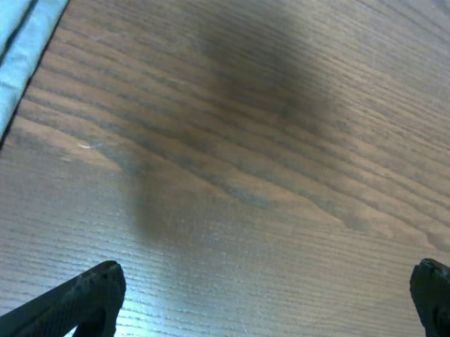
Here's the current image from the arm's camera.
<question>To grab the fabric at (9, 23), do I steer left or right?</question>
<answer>left</answer>
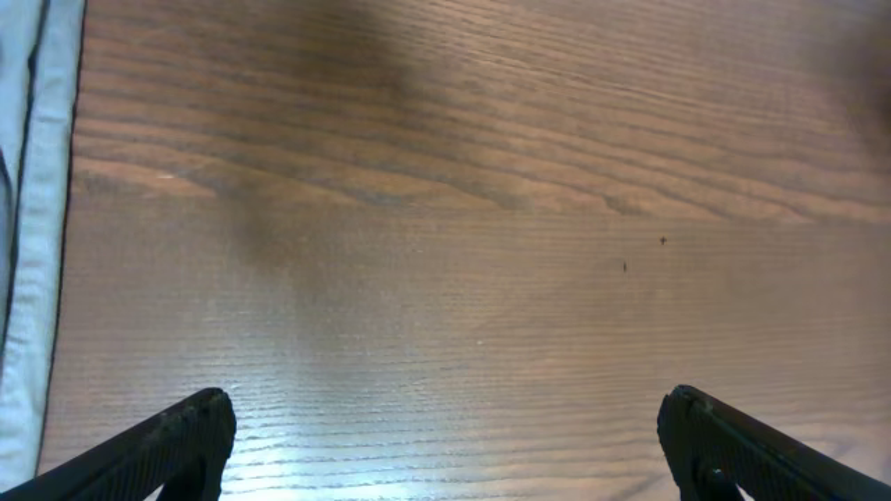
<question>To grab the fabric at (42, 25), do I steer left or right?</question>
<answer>left</answer>
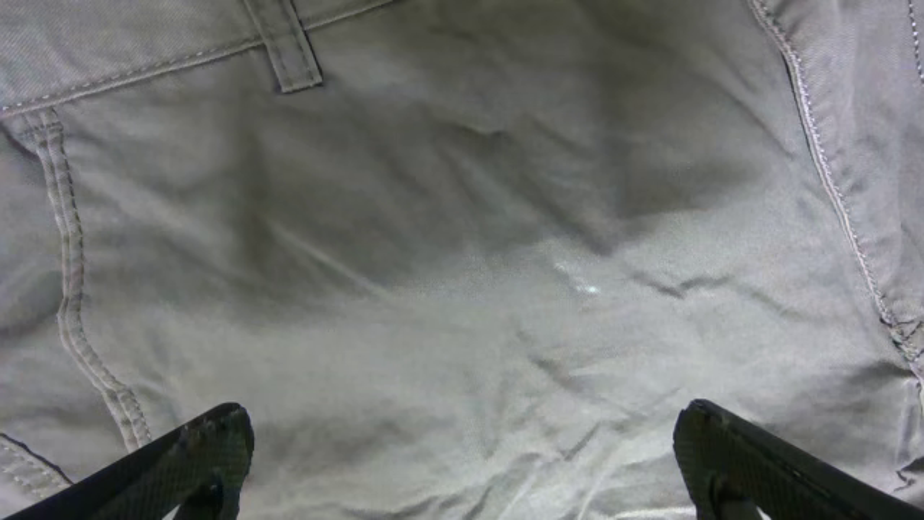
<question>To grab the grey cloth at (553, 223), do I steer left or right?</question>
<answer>right</answer>
